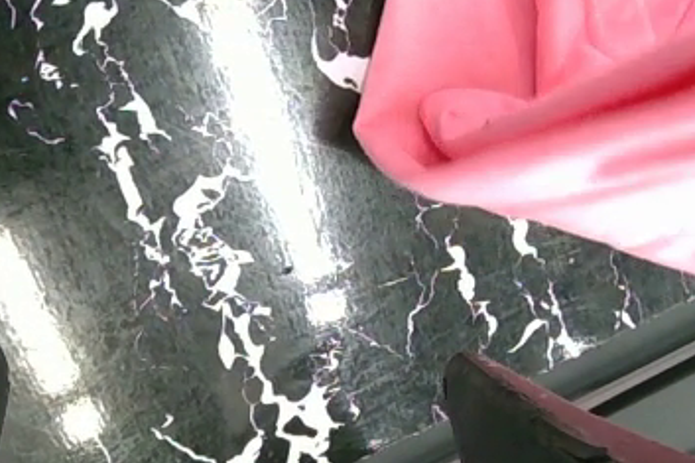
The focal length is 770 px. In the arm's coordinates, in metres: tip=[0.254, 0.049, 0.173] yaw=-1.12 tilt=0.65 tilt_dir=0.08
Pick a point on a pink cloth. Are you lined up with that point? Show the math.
Pink cloth: pixel (648, 129)
Spot straight below the gripper: (122, 214)
Gap right in the image ≈ 0.178 m
Gap up in the image ≈ 0.037 m
Image right, in the arm's axes = (cos(yaw), sin(yaw)) = (cos(-1.12), sin(-1.12)) = (0.436, -0.900)
Image up, in the arm's axes = (-sin(yaw), cos(yaw)) = (0.900, 0.436)
Move = gap right × image right + gap up × image up = 0.178 × (0.436, -0.900) + 0.037 × (0.900, 0.436) = (0.111, -0.144) m
Goal = tip + move = (0.254, 0.049) + (0.111, -0.144) = (0.365, -0.095) m
Distance to move = √(0.111² + (-0.144)²) = 0.182 m
Lined up (within 0.02 m)? 0.182 ≥ 0.02, so no
